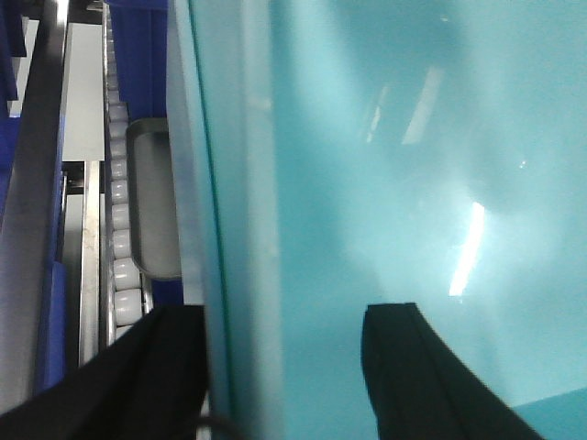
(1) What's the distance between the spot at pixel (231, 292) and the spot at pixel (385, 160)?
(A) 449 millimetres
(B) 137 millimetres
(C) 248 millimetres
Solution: (B)
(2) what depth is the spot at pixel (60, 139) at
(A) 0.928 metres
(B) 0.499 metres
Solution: (B)
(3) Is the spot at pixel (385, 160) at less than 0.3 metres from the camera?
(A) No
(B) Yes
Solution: (B)
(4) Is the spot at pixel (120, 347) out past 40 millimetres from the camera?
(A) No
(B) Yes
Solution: (B)
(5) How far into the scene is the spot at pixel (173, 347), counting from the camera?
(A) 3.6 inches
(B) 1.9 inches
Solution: (A)
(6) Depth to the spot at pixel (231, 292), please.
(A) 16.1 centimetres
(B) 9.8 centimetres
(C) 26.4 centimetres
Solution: (B)
